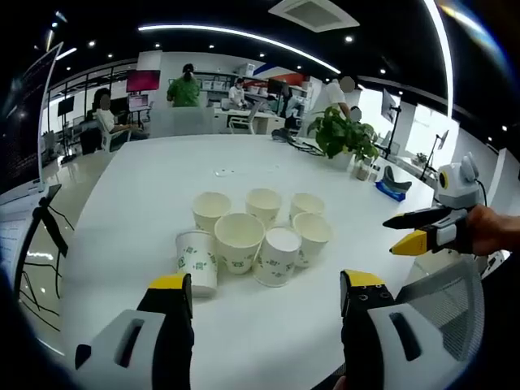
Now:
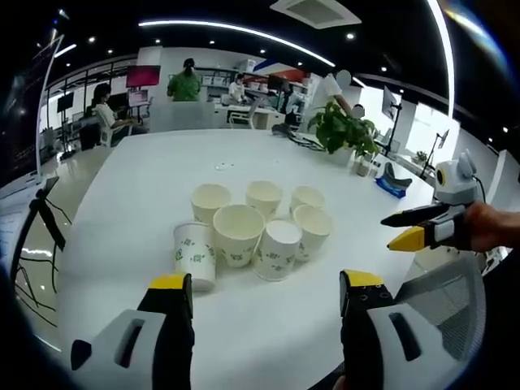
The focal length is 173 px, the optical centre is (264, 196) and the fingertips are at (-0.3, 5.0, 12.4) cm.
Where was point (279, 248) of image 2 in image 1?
[279, 255]
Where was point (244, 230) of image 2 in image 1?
[245, 238]
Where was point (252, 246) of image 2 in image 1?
[252, 254]
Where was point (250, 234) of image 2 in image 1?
[250, 242]
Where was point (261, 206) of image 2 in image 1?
[261, 214]
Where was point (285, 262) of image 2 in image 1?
[285, 268]
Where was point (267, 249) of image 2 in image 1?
[267, 257]
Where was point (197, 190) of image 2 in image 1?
[198, 198]
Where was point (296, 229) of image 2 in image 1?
[295, 237]
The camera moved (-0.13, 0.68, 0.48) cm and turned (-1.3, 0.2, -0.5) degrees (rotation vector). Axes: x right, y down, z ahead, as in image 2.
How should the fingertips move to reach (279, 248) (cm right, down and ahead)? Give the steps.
Match in image 1: (279, 255)
Lens distortion: small
Without the rotation = (279, 255) rotated by (1.3, -0.2, 0.5) degrees = (278, 251)
Shift in y = 251 - 248 = 3 px, too small to triangulate
Estimated depth ~ 22.3 cm
Right of the camera ~ 2.0 cm
Down from the camera ~ 6.9 cm
Offset = (right, down, depth) - fingertips = (2.0, 6.9, 22.3) - (-0.3, 5.0, 12.4) = (2.3, 1.9, 9.9) cm
Would the fingertips close on that exact spot? no
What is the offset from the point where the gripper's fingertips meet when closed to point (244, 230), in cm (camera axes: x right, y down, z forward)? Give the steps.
Match in image 1: (245, 238)
Lens distortion: small
Without the rotation = (245, 238) rotated by (1.3, -0.2, 0.5) degrees = (244, 234)
Shift in y = 234 - 230 = 4 px, too small to triangulate
Estimated depth ~ 24.7 cm
Right of the camera = (x - centre x) * depth / focal length = (244 - 264) * 24.7 / 173 = -2.9 cm
Down from the camera = (y - centre y) * depth / focal length = (230 - 196) * 24.7 / 173 = 4.9 cm
Offset = (right, down, depth) - fingertips = (-2.9, 4.9, 24.7) - (-0.3, 5.0, 12.4) = (-2.6, -0.1, 12.3) cm
Would the fingertips close on that exact spot? no
